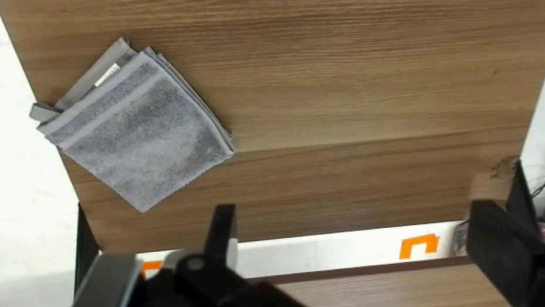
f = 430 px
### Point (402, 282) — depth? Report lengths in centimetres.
72.4cm, roughly.

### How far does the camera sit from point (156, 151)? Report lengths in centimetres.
The camera is 52.2cm from point (156, 151).

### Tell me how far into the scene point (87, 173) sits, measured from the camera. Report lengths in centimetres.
57.0cm, roughly.

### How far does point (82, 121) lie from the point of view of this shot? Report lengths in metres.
Point (82, 121) sits about 0.503m away.

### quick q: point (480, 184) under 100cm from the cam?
Yes.

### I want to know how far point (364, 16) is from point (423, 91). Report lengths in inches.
Approximately 5.1in.

